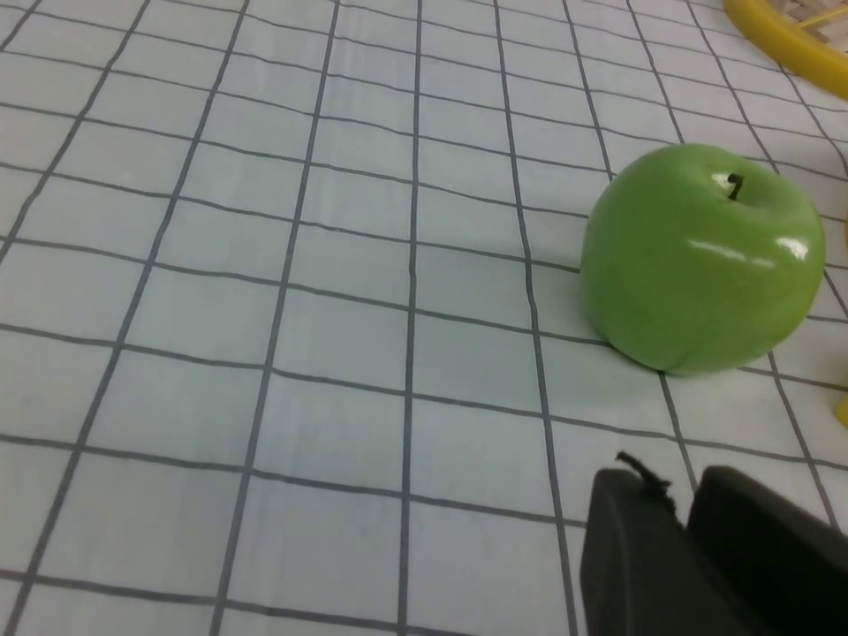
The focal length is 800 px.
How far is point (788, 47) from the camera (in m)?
0.516
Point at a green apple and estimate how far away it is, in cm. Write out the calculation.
Pixel: (703, 241)
Edges: (657, 369), (742, 157)
Size in pixels = sqrt((742 - 657)^2 + (369 - 157)^2) = 228 px
True size: about 7.9 cm
Distance = focal length * true size / size in pixels = 800 * 7.9 / 228 = 27.7 cm
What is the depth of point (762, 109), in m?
0.470
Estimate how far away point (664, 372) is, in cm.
29.9
